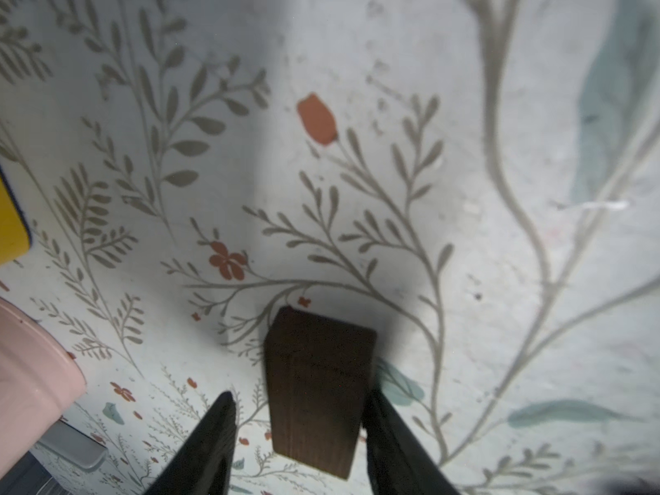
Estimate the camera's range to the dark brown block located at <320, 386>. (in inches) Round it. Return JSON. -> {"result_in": 3}
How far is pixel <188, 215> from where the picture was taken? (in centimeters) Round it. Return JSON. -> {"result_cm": 8}
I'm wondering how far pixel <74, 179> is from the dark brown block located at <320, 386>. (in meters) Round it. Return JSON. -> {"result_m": 0.09}
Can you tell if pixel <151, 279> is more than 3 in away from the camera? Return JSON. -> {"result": true}
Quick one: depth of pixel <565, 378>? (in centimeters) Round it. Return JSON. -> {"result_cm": 7}
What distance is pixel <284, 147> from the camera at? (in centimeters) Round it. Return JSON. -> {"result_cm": 6}
